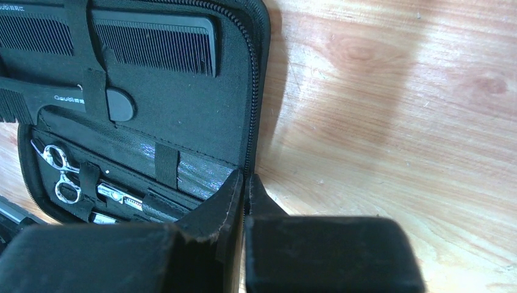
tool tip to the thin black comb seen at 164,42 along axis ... 3.9 centimeters
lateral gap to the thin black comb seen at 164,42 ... left 3.9 centimeters
